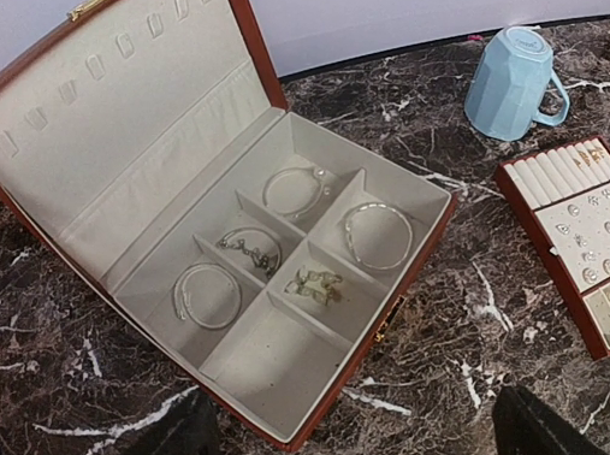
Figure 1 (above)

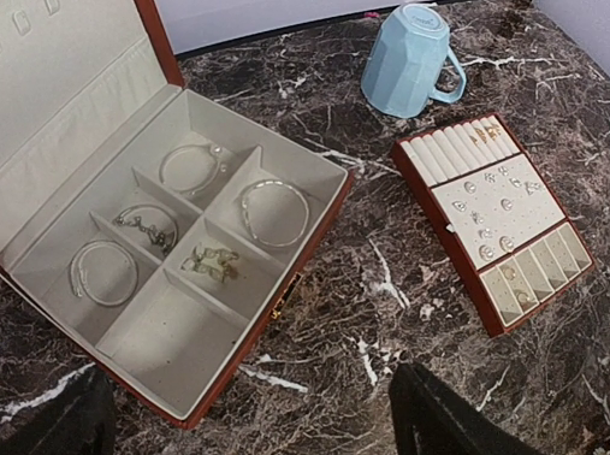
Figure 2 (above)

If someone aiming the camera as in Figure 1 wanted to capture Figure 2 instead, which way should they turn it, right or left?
Right

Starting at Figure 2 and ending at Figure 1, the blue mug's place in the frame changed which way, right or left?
Right

